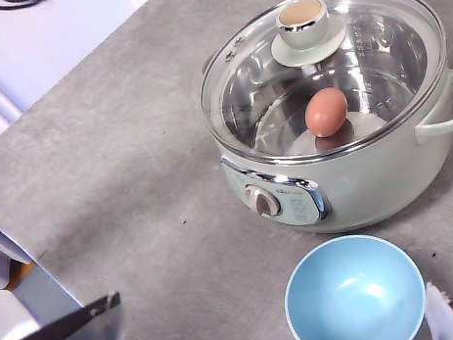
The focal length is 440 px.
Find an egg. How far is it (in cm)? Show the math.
Position in the image: (325, 115)
Edges: (326, 88), (326, 136)
Size in the image = 136 - 88 = 48 px
Physical size ~ 5.0 cm
Distance = focal length * physical size / size in the image = 440 * 5.0 / 48 = 45.8 cm
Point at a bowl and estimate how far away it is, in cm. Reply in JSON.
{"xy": [355, 294], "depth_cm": 42.6}
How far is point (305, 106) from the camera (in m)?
0.55
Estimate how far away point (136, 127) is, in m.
0.69
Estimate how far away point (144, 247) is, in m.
0.55
